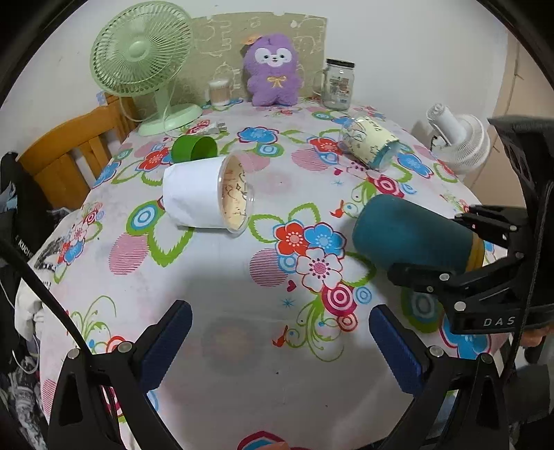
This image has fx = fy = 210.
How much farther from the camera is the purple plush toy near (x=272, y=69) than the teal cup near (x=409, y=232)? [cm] The gap is 25.5 centimeters.
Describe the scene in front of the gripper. A table covered with a colourful floral cloth holds several cups or cylindrical containers lying on their sides. At the back are a green fan, a purple plush toy and a glass jar, with a pale wall behind them. Black gripper parts show in the foreground, and there is a wooden chair on the left.
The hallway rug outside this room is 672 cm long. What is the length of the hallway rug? The hallway rug is 672 cm long.
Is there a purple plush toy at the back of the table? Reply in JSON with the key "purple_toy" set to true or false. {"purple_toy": true}
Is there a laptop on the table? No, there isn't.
